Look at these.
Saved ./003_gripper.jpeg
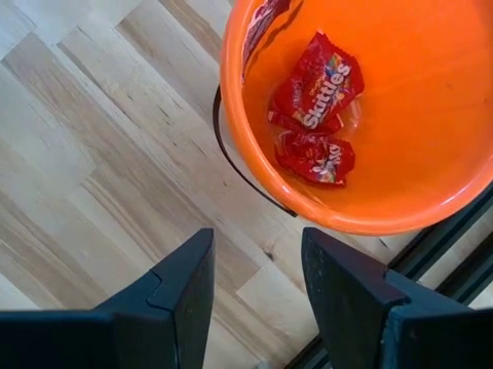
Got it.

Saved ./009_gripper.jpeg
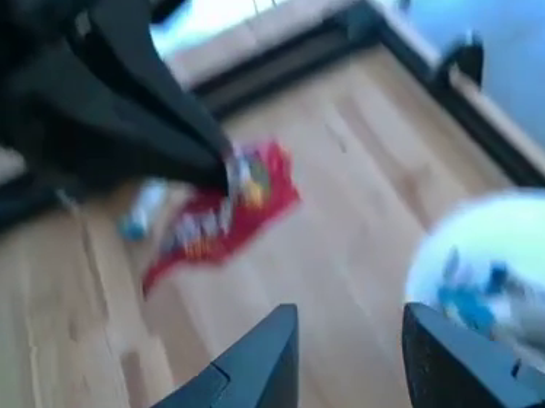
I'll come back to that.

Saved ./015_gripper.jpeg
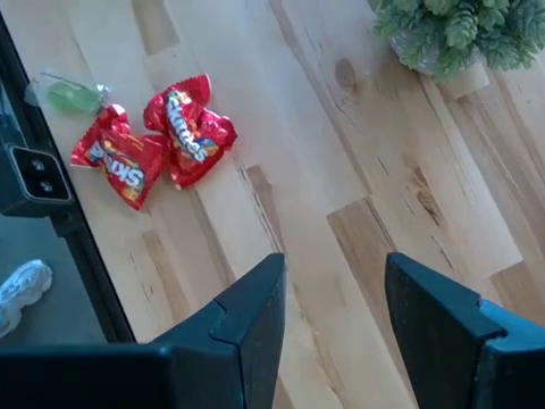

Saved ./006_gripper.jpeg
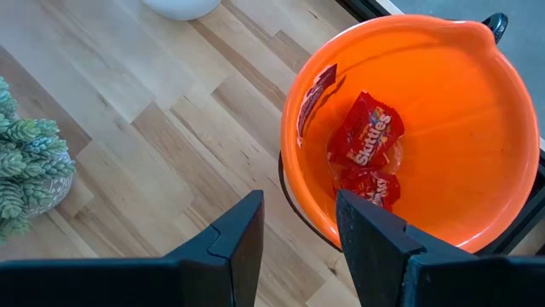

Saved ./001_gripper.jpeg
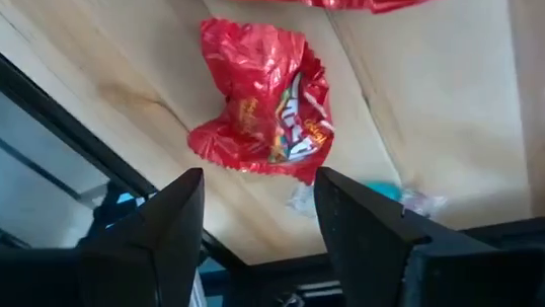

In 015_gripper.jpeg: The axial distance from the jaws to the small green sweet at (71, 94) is 0.223 m.
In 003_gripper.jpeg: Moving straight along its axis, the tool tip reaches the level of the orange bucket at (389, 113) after 0.177 m.
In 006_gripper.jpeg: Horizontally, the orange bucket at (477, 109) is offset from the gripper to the right.
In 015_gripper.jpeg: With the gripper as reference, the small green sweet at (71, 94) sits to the left.
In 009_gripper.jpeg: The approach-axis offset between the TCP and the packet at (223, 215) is 0.066 m.
